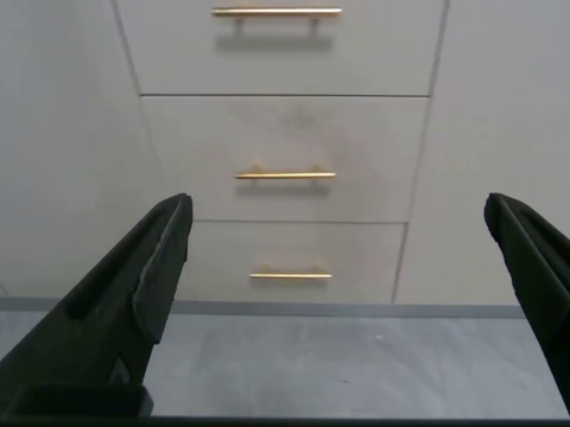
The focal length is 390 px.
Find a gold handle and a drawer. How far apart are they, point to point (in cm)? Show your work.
Gold handle: pixel (258, 173), depth ≈ 57.6 cm
Drawer: pixel (355, 53), depth ≈ 46.9 cm
Offset in the image plane ≈ 18.9 cm
Depth offset = 57.6 - 46.9 = 10.7 cm
Distance = √(offset in the image plane² + depth offset²) = √(18.9² + 10.7²) = 21.7 cm
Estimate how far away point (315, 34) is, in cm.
45.7
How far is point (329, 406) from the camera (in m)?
0.707
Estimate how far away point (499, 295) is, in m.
0.721
